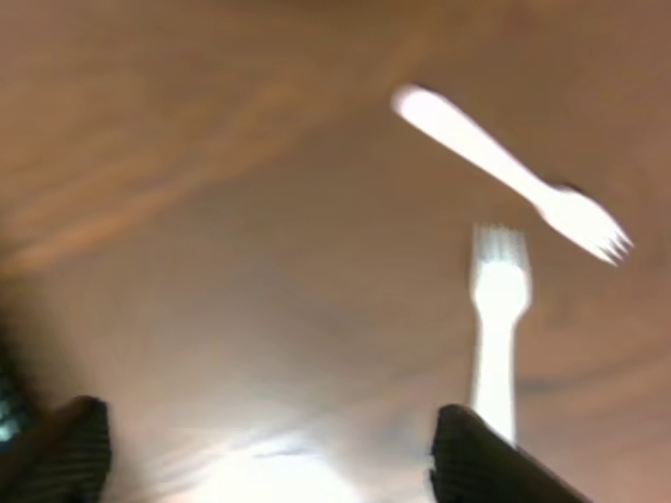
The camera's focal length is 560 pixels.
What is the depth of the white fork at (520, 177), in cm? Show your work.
Actual size: about 17.1 cm
Edge pixels: (397, 91), (625, 251)
Size in the image = sqrt((625 - 397)^2 + (251 - 91)^2) = 279 px
Depth = focal length * actual size / size in the image = 560 * 17.1 / 279 = 34.3 cm
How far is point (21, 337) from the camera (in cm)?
36.4
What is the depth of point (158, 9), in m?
0.353
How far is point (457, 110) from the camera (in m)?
0.342
